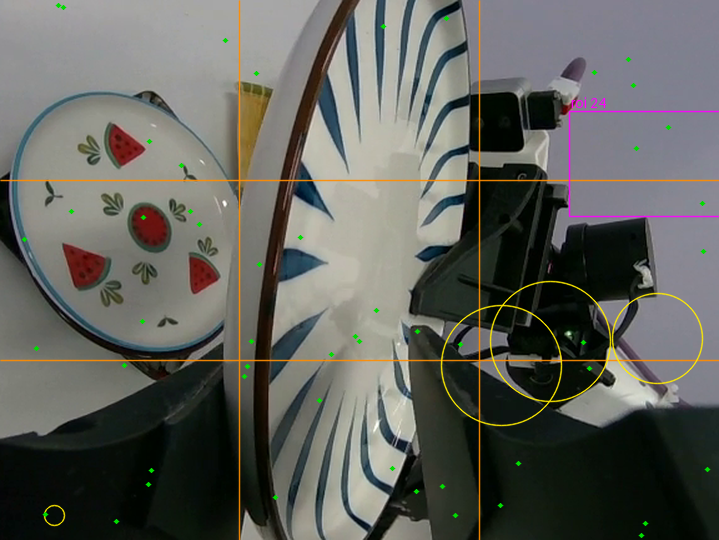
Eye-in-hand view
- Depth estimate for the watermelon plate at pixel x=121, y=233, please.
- About 36.7 cm.
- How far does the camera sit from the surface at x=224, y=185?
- Close to 46.0 cm.
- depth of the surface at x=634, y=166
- Estimated at 63.0 cm.
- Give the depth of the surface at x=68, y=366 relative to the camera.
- Roughly 35.6 cm from the viewpoint.
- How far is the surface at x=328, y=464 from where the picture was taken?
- The surface at x=328, y=464 sits about 16.0 cm away.
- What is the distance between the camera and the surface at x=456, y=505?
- About 8.4 cm.
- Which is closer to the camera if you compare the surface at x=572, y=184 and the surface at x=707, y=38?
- the surface at x=707, y=38
